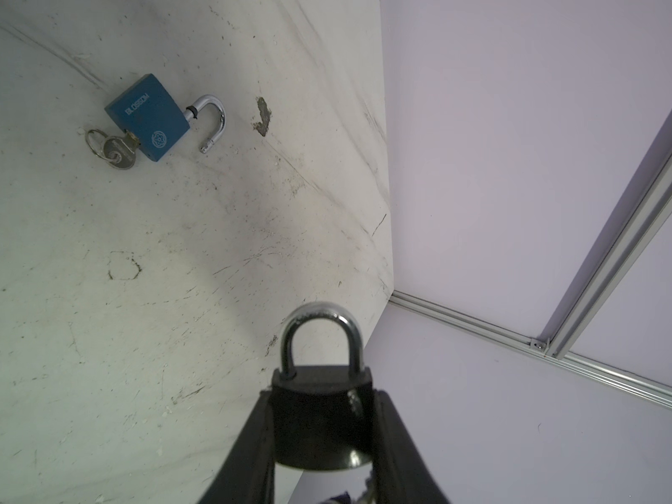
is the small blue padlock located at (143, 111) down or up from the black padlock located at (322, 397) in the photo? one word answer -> up
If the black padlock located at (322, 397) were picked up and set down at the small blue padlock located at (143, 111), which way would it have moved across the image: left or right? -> left
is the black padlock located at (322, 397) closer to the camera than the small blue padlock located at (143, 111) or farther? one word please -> closer
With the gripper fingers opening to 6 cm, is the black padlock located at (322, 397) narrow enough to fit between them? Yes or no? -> Yes
